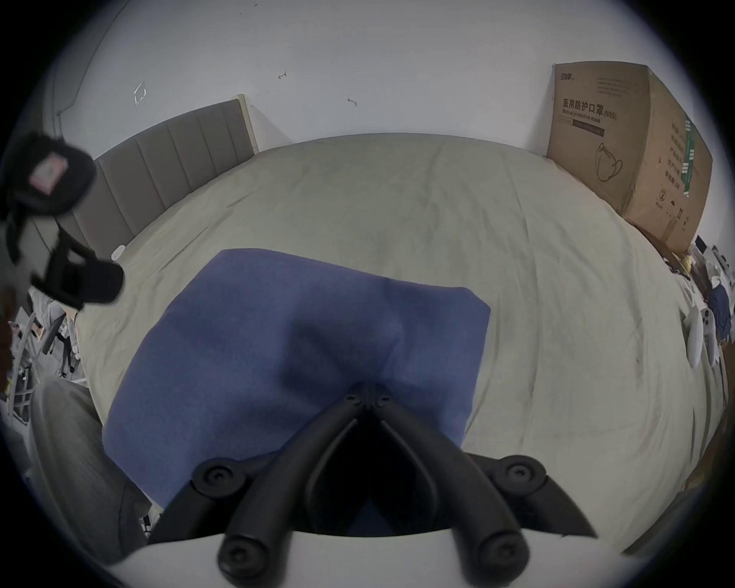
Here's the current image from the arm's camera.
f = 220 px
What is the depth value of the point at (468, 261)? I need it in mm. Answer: 186 mm
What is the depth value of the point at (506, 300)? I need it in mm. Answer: 153 mm
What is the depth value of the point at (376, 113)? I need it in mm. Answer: 769 mm
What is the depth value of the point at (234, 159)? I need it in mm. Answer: 825 mm
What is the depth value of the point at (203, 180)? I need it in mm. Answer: 691 mm
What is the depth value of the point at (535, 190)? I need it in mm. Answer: 309 mm
